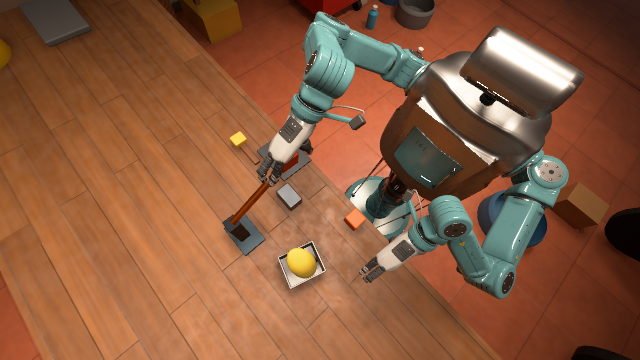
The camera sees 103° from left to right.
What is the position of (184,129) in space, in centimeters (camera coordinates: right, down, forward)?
(-57.7, -21.5, 108.9)

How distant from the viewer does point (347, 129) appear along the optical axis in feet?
7.319

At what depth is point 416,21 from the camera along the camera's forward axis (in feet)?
8.868

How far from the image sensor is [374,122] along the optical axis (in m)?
2.283

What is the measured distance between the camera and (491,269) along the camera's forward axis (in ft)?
1.907

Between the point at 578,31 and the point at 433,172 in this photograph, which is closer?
the point at 433,172

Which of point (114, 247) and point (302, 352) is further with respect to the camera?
point (114, 247)

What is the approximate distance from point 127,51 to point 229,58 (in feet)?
4.331

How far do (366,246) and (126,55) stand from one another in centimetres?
140.1

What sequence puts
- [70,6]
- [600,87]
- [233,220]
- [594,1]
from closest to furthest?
[233,220], [70,6], [600,87], [594,1]

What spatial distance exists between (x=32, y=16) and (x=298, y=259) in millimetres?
1705

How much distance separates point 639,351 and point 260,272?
266.4cm

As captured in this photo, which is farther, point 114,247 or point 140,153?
point 140,153

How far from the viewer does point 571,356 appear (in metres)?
1.695

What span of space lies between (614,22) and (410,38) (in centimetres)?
272.0

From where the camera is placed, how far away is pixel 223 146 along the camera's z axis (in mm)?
1074

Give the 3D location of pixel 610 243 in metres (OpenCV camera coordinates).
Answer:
(2.300, 0.503, 2.026)

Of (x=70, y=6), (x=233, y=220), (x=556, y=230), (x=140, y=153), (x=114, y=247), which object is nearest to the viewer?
(x=233, y=220)

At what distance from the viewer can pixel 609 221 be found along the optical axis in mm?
1887

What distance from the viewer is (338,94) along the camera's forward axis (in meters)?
0.426

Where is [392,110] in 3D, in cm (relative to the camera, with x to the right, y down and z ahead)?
(66.6, -63.8, 235.0)

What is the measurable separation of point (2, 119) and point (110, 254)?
773 mm

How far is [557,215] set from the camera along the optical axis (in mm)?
2081
